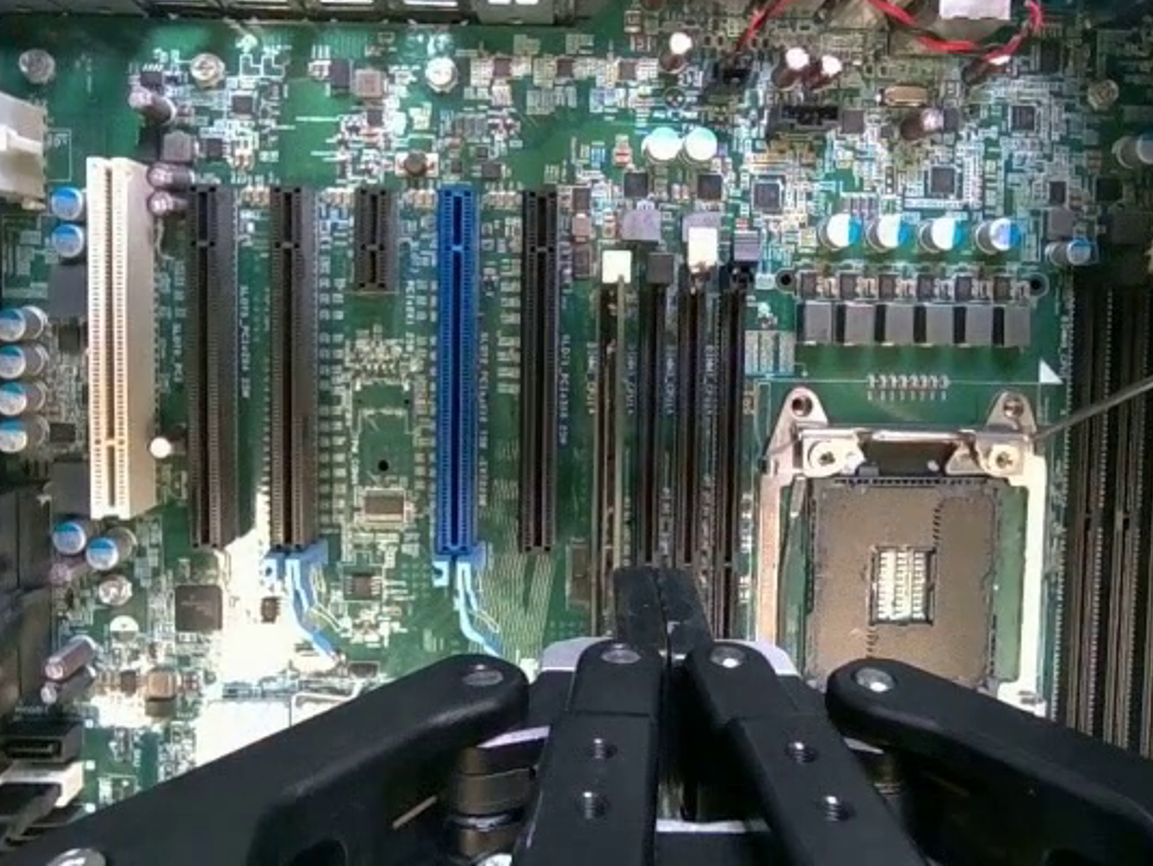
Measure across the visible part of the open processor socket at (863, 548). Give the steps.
Real span ~ 7.8 cm
Edge pixels: (757, 546), (1044, 552)
Span in the image = sqrt((1044 - 757)**2 + (552 - 546)**2) = 287 px
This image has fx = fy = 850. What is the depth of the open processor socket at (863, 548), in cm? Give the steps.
Distance = focal length * real span / span in the image = 850 * 7.8 / 287 = 23.1 cm
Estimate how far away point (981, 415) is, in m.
0.223
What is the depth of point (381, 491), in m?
0.220
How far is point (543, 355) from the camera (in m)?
0.214
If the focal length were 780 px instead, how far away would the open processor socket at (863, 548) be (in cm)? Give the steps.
Distance = focal length * real span / span in the image = 780 * 7.8 / 287 = 21.2 cm
